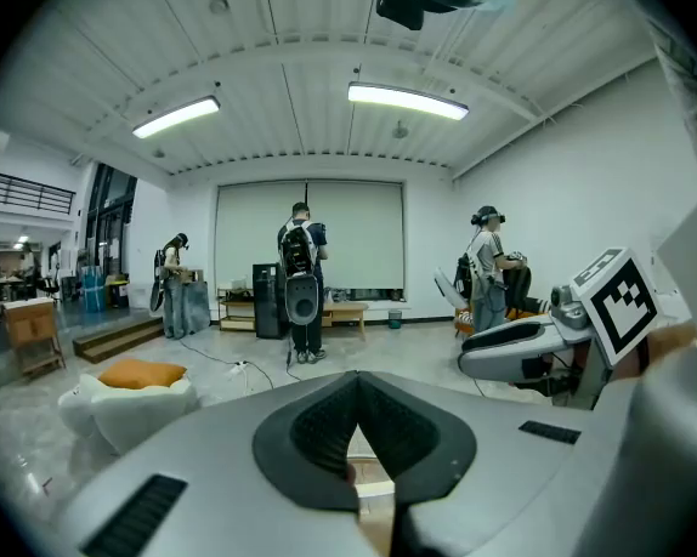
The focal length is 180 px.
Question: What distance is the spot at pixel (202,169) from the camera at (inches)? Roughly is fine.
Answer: Approximately 110 in.

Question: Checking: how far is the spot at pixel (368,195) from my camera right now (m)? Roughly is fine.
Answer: Its depth is about 3.31 m.

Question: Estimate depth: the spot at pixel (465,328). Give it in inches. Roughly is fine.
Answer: Approximately 85 in.

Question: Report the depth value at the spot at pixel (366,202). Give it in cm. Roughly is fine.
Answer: Looks like 331 cm.

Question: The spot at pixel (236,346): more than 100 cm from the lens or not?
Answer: yes

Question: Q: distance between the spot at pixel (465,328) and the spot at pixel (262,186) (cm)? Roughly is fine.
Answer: About 417 cm apart.

